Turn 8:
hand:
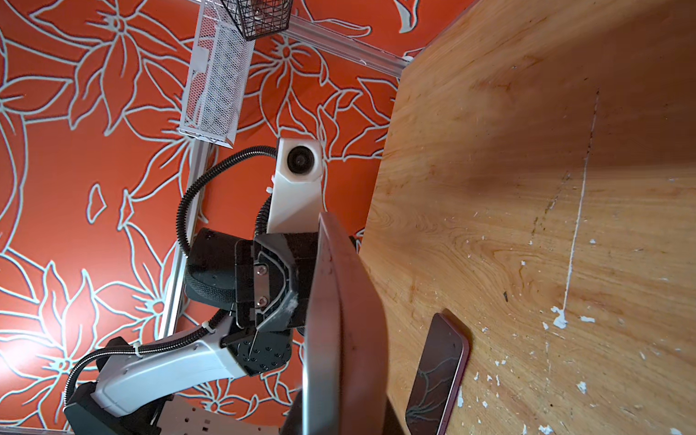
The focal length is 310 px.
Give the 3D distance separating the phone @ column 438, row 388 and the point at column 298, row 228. 24.2 cm
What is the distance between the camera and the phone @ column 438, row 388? 34.8 cm
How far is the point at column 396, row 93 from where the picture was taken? 82.2 cm
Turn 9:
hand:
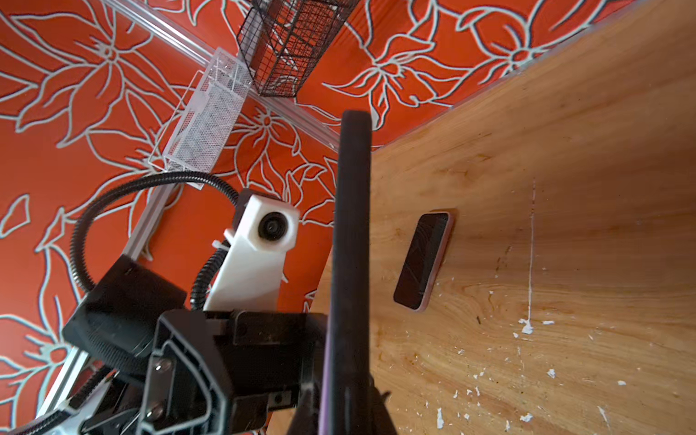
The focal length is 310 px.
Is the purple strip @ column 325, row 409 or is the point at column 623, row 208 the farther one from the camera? the point at column 623, row 208
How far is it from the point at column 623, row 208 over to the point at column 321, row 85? 62.9 cm
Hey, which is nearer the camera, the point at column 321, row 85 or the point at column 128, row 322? the point at column 128, row 322
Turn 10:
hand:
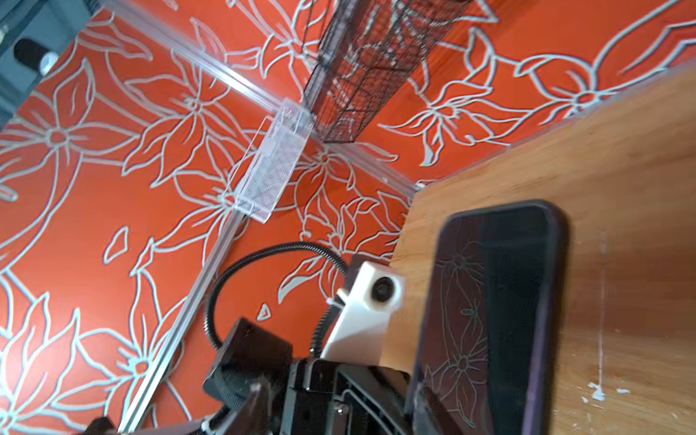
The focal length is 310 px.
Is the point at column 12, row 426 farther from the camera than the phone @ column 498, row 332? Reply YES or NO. YES
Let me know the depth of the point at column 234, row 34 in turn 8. 63.6 cm
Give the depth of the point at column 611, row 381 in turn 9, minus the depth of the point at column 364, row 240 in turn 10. -66.1 cm
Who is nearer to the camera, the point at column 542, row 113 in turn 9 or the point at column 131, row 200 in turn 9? the point at column 542, row 113 in turn 9
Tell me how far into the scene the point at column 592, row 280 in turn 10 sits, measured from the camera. 35.3 cm
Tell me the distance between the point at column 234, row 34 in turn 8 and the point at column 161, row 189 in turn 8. 36.5 cm
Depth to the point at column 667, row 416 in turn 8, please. 16.9 cm
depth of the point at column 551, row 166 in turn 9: 37.0 cm
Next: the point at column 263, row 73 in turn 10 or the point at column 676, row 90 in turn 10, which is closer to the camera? the point at column 676, row 90 in turn 10
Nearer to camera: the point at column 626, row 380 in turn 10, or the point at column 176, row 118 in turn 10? the point at column 626, row 380 in turn 10
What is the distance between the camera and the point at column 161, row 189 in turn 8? 72.1 cm
